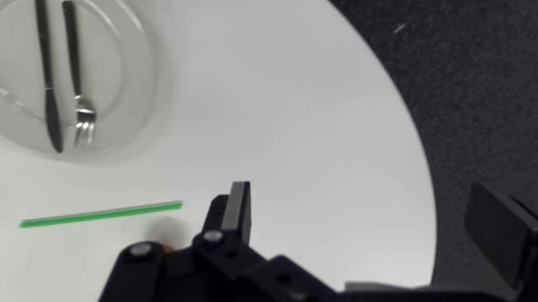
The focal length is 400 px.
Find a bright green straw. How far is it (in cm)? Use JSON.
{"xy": [167, 206], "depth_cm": 61.1}
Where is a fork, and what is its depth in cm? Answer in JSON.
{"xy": [85, 108], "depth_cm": 53.1}
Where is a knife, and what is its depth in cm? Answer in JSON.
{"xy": [41, 11], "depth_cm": 48.4}
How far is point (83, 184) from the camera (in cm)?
58.9
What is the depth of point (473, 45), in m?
1.277
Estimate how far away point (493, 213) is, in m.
0.138
